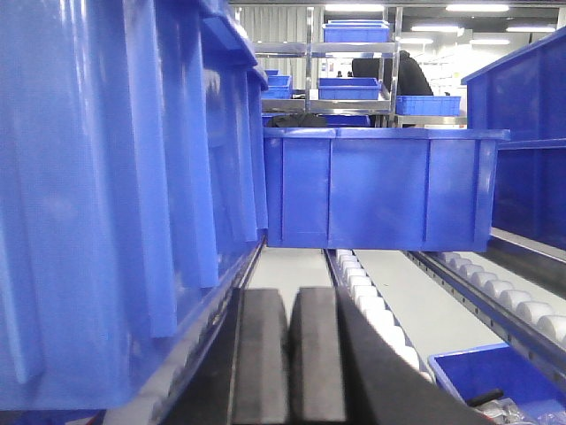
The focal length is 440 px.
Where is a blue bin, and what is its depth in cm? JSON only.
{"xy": [411, 189], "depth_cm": 62.0}
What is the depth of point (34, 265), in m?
0.173
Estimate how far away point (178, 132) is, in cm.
24.2
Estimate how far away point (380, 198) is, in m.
0.625
